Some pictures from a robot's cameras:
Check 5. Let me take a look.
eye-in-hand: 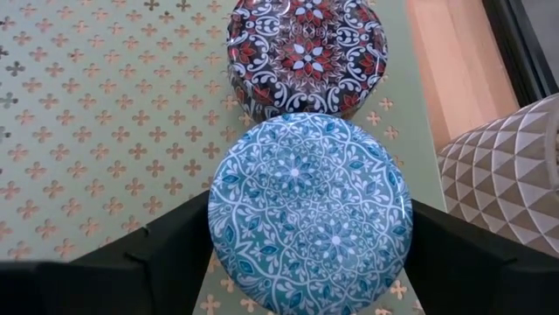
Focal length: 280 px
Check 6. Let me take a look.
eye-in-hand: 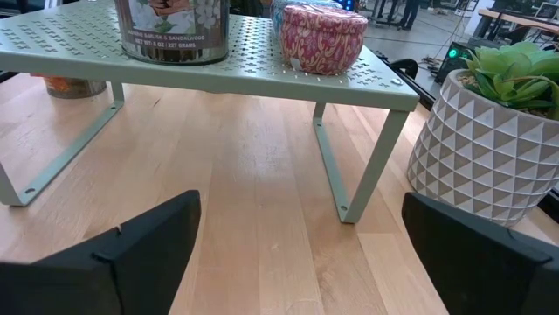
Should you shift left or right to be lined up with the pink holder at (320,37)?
right
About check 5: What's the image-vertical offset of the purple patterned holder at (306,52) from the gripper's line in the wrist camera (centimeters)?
up 5.5cm
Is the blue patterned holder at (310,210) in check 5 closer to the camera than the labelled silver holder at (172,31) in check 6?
yep
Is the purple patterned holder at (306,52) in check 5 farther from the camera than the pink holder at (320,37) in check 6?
nope
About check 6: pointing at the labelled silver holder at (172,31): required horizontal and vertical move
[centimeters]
left 7.6cm, up 6.8cm
